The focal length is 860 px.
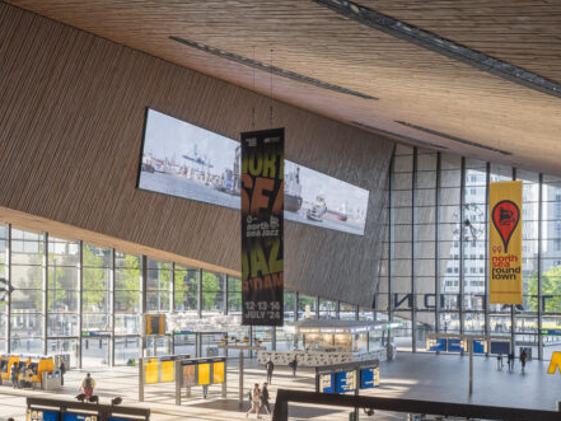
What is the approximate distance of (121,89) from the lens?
25293 mm

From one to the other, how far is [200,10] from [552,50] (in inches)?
302

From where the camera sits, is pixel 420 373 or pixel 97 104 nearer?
pixel 97 104

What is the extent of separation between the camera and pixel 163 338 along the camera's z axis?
45.8 meters

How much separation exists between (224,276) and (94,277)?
6961 mm

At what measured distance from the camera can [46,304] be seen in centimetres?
3915

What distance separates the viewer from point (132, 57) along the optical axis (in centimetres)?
2541

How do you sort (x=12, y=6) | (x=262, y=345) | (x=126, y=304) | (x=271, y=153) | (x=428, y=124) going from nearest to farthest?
(x=271, y=153) < (x=12, y=6) < (x=428, y=124) < (x=262, y=345) < (x=126, y=304)

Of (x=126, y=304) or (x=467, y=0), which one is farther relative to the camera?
(x=126, y=304)

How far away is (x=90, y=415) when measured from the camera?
14.4 meters

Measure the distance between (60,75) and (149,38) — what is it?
2.71 m

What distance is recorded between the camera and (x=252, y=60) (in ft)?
70.4

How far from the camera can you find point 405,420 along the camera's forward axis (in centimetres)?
2431

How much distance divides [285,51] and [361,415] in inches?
517

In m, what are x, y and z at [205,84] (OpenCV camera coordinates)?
(-2.30, -3.97, 28.25)

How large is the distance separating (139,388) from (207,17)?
62.5ft

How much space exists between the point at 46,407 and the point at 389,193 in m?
32.5

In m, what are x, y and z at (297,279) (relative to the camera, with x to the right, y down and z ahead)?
(0.71, 2.82, 35.48)

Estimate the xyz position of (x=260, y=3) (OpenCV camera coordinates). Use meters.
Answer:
(-0.28, -3.16, 13.57)

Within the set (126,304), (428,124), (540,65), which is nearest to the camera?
(540,65)

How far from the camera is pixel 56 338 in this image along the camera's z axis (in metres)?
39.9

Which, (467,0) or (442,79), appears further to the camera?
(442,79)

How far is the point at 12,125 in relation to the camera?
22.2 m
